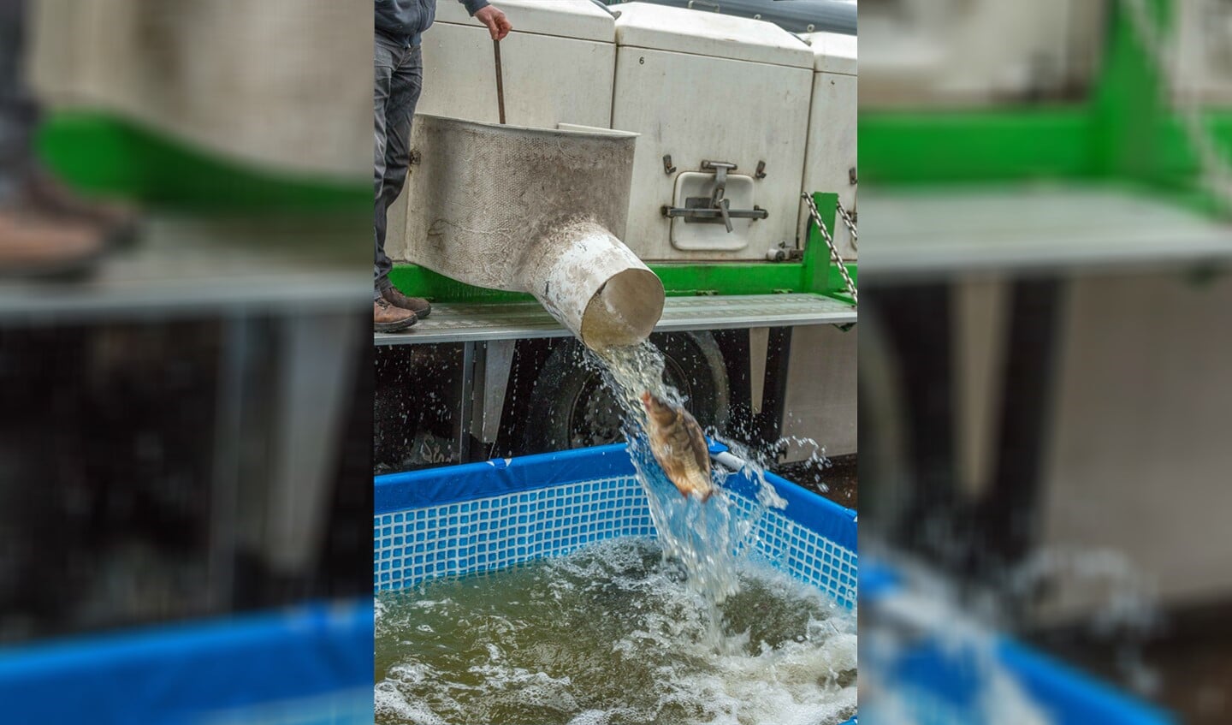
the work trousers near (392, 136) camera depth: 4.52 m
